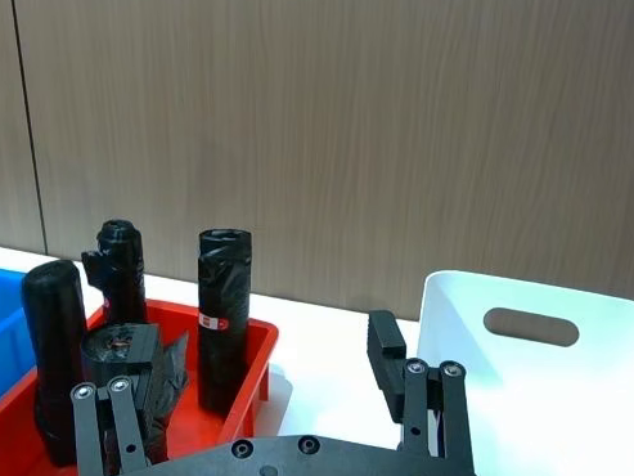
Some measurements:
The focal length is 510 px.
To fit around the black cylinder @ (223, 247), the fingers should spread 1.6 inches.
